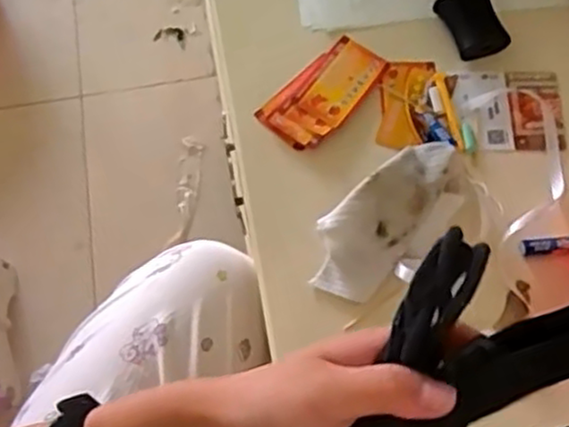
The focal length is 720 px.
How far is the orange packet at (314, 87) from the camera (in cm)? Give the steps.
Edges: (277, 138), (372, 51)
True size ≈ 11.8 cm
Apparent size = √((372 - 277)² + (138 - 51)²) = 129 px
Distance = focal length × true size / apparent size = 720 × 11.8 / 129 = 65.9 cm
